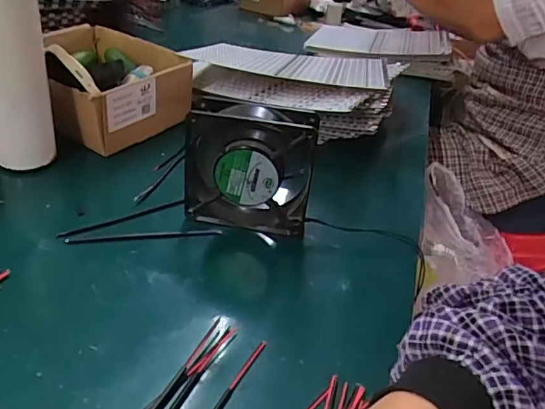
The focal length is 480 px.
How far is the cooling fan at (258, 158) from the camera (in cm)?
47.5
